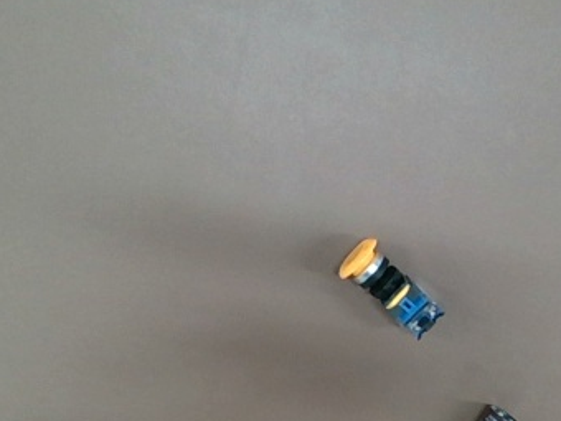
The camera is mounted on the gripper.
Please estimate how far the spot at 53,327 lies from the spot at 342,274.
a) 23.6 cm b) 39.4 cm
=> a
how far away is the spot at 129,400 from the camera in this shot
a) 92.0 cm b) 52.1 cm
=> b
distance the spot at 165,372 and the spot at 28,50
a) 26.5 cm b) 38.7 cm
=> a
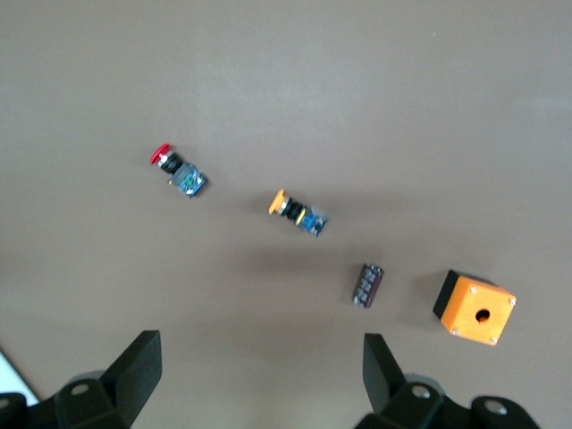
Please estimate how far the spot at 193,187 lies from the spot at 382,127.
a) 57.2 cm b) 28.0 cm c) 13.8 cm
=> b
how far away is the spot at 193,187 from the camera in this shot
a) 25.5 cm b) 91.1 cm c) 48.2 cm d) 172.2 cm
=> c
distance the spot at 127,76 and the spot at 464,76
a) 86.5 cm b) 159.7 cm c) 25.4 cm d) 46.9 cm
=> d
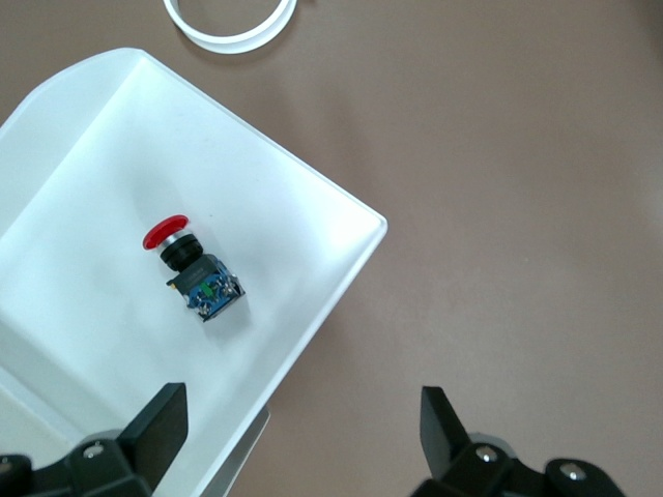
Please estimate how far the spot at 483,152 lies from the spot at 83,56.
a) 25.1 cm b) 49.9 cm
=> b
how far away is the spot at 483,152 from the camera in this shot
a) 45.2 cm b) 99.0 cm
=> a
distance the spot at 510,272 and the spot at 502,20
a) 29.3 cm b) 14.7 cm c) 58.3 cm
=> a
